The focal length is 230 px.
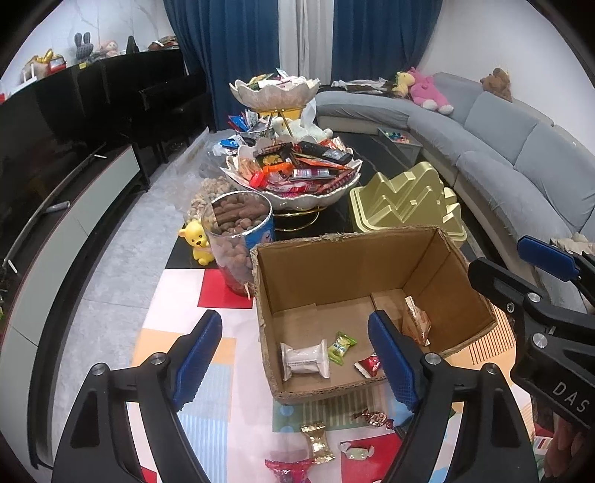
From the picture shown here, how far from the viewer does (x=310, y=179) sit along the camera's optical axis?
0.401 metres

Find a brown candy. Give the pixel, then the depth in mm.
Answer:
(376, 418), 218 mm

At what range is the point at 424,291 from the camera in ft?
0.980

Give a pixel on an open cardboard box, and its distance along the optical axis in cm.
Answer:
(335, 268), 27.3 cm

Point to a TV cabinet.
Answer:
(74, 223)

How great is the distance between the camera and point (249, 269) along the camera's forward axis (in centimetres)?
31.3

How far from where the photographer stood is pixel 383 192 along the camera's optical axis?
1.015ft

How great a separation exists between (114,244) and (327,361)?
1361 mm

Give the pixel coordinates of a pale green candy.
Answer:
[356, 451]

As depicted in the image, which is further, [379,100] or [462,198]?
[379,100]

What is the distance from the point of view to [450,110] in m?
1.420

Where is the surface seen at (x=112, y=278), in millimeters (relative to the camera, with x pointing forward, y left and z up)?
(877, 922, -132)

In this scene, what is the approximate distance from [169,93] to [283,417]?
1.954 m

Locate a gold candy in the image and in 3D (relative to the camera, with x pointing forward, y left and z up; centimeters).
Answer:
[317, 442], at (20.8, -2.8, -23.3)

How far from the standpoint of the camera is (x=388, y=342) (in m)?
0.090

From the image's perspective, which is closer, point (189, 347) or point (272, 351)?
point (189, 347)

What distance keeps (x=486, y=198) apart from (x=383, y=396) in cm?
102.9

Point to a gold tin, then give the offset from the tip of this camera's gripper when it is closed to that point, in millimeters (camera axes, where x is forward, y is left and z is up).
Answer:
(405, 201), offset (174, -165, 111)

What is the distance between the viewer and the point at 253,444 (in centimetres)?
21.1

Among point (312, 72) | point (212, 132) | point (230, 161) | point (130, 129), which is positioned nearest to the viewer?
point (230, 161)

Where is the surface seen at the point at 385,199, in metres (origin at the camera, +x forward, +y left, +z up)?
(0.307, -0.131, 0.077)

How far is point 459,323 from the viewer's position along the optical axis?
22.3 cm

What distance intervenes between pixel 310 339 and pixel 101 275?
1.197m
